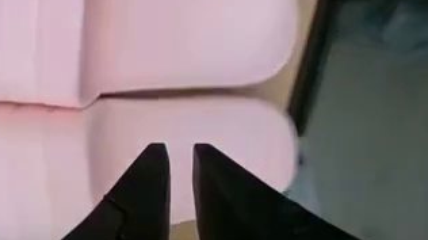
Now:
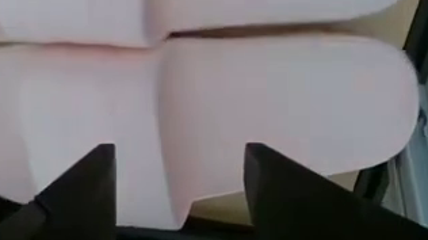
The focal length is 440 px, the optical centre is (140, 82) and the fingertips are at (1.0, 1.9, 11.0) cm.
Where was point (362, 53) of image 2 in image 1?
[252, 112]
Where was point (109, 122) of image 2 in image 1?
[45, 168]
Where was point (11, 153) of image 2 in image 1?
out of view
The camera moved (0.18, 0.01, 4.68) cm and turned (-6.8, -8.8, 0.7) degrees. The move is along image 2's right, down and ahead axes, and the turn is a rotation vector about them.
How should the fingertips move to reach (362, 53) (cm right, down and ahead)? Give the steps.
In image 1: (252, 112)
Lens distortion: small
Corrected for the turn = (252, 112) rotated by (6.8, 8.8, -0.7) degrees = (327, 58)
Disparity in x = 327 − 362 = -35 px
Pixels from centre = 327 − 140 = 187 px
Depth = (focal length × move right − pixels from centre × move ahead) ÷ disparity = (440 × 0.18 − 187 × 4.68) ÷ (-35) = (79.2 − 875.16) ÷ (-35) = -795.96 ÷ (-35) = 22.7 cm
Right of the camera = (x − centre x) × depth ÷ focal length = (362 − 140) × 22.7 ÷ 440 = 11.5 cm
Down from the camera = (y − centre y) × depth ÷ focal length = (53 − 82) × 22.7 ÷ 440 = -1.5 cm
Offset = (right, down, depth) − fingertips = (11.5, -1.5, 22.7) − (1.0, 1.9, 11.0) = (10.5, -3.4, 11.7) cm
Between the fingers? no
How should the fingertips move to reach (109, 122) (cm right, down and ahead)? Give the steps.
In image 1: (45, 168)
Lens distortion: small
Corrected for the turn = (45, 168) rotated by (6.8, 8.8, -0.7) degrees = (116, 114)
Disparity in y = 114 − 122 = -8 px, too small to triangulate
Depth ≈ 22.8 cm
Right of the camera = (x − centre x) × depth ÷ focal length = (109 − 140) × 22.8 ÷ 440 = -1.6 cm
Down from the camera = (y − centre y) × depth ÷ focal length = (122 − 82) × 22.8 ÷ 440 = 2.1 cm
Offset = (right, down, depth) − fingertips = (-1.6, 2.1, 22.8) − (1.0, 1.9, 11.0) = (-2.6, 0.2, 11.8) cm
Between the fingers? no
